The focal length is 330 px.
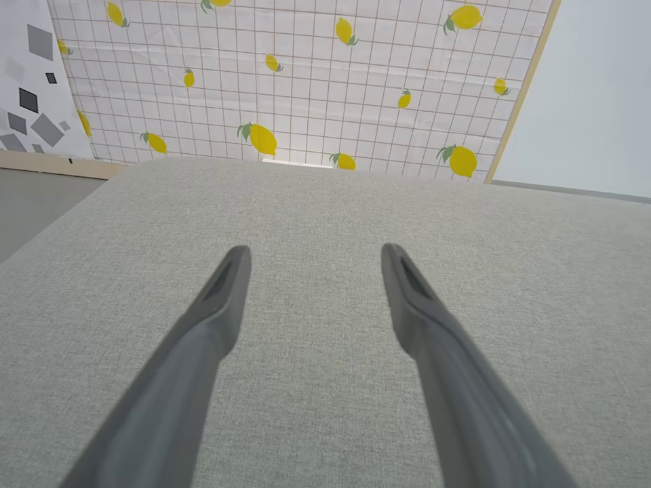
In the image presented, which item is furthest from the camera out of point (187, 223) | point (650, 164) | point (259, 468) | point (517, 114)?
point (650, 164)

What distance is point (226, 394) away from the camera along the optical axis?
0.687 feet

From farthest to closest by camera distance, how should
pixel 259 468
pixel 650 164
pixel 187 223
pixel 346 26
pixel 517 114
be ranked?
pixel 650 164 → pixel 517 114 → pixel 346 26 → pixel 187 223 → pixel 259 468

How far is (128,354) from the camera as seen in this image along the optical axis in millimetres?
223

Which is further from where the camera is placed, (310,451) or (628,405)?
(628,405)

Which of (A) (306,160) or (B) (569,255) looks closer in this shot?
(B) (569,255)

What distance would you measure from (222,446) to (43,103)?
4.068ft

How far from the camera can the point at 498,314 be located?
275mm

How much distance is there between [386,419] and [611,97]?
1300 millimetres

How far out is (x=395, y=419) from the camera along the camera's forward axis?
20.9cm

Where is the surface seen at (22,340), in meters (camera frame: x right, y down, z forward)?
(-0.226, 0.073, 0.227)

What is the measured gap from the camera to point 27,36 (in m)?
0.809

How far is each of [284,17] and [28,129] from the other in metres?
0.933

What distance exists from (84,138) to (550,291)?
4.143 ft

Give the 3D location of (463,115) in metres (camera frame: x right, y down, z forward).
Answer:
(0.371, -0.350, 0.898)

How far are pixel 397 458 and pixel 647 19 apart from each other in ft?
4.382

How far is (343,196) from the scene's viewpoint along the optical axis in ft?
1.342

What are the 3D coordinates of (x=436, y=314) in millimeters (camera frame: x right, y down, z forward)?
(26, 16, 81)

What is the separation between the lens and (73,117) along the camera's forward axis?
95.3 cm

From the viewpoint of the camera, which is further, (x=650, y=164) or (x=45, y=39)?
(x=650, y=164)

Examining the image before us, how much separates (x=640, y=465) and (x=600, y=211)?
0.356 m

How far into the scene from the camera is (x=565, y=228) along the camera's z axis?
0.396 m

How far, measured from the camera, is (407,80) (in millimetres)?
852
